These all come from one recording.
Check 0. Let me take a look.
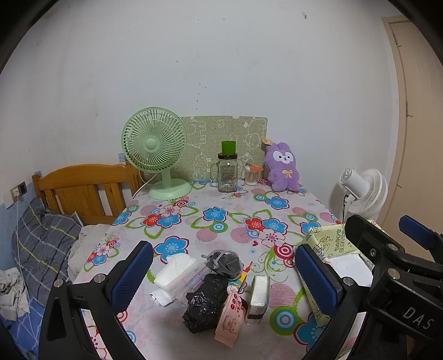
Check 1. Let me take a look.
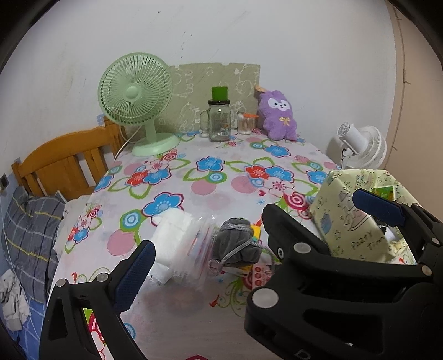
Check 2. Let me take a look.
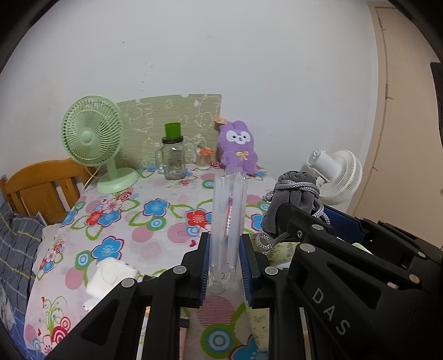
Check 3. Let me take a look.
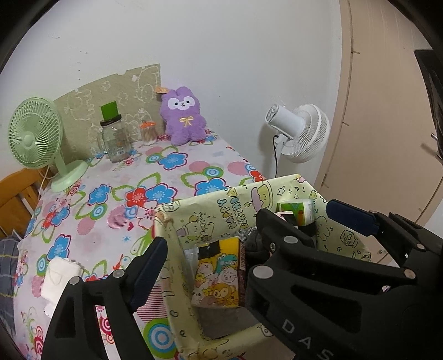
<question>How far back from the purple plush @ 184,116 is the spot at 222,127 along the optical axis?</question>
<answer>225mm</answer>
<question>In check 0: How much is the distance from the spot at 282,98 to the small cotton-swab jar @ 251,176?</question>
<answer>391mm</answer>
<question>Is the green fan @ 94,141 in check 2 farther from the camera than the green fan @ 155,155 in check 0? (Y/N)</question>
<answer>N</answer>
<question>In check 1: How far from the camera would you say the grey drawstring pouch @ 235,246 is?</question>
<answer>182mm</answer>
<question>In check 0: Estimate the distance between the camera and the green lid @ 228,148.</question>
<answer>599mm</answer>
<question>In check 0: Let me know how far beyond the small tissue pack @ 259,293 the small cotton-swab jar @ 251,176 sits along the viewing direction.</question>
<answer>507mm</answer>
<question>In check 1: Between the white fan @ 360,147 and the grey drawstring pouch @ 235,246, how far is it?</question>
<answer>831mm</answer>
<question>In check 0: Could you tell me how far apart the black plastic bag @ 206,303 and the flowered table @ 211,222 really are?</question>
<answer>281mm</answer>
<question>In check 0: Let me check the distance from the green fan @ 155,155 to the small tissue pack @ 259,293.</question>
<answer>466mm</answer>
